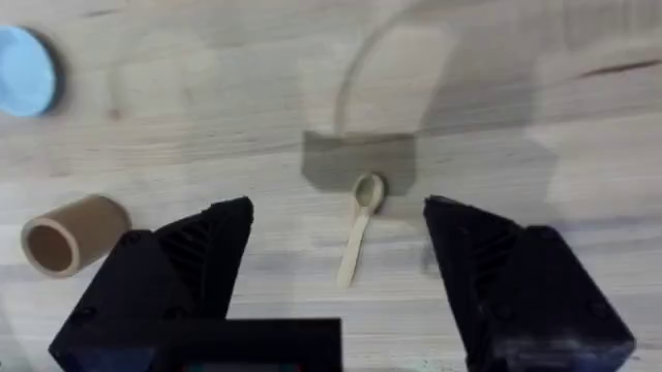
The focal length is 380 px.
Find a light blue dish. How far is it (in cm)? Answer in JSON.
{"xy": [21, 70], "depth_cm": 34.3}
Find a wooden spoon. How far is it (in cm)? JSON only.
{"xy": [360, 227], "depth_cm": 32.6}
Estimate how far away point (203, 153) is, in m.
0.337
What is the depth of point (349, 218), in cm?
32.8
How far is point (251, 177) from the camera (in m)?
0.334
